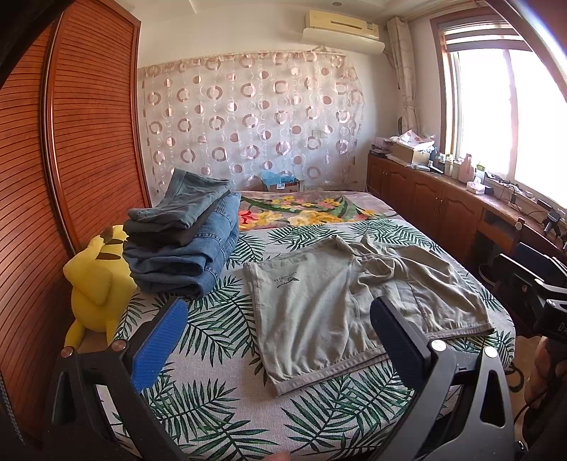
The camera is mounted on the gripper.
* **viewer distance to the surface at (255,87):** 1645 millimeters
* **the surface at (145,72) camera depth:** 1352 millimeters
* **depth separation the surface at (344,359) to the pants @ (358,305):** 65 millimeters
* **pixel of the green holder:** No green holder in this image
